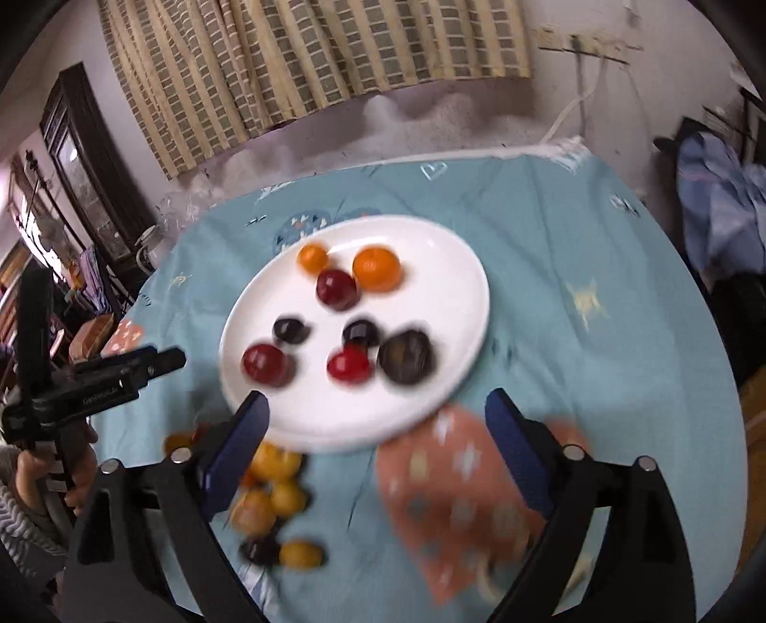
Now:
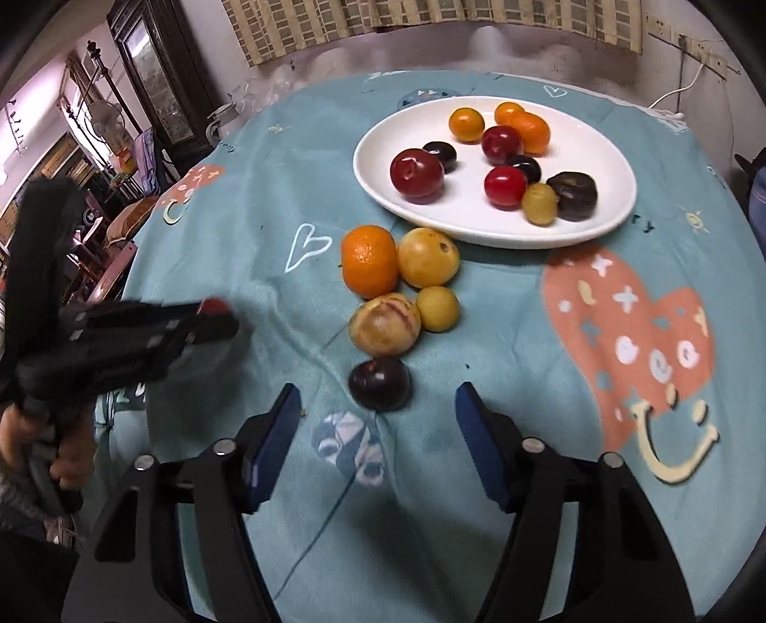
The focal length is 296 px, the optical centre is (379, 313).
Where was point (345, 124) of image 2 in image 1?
[229, 276]
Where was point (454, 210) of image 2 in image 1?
[302, 394]
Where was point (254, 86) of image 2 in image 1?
[175, 201]
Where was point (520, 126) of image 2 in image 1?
[362, 271]
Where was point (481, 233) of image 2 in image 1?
[302, 443]
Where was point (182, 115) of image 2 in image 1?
[117, 233]
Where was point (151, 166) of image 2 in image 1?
[98, 285]
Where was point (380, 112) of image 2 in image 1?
[258, 257]
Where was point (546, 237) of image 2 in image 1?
[356, 440]
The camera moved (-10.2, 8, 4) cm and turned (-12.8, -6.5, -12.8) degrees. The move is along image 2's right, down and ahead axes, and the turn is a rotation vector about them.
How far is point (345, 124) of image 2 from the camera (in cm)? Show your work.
Match in image 1: (229, 276)
Lens distortion: too large to triangulate
Depth by eye ≈ 35.0 cm
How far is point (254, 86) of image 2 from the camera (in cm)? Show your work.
Match in image 1: (175, 201)
Lens distortion: too large to triangulate
Depth by eye ≈ 88.5 cm
